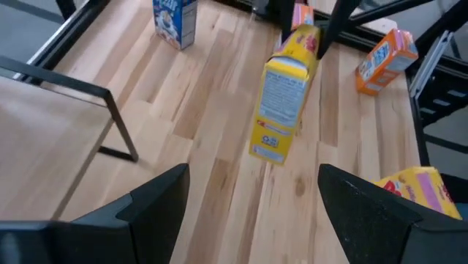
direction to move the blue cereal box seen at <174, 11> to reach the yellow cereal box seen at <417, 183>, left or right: right
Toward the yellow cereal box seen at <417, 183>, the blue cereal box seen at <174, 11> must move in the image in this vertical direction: down.
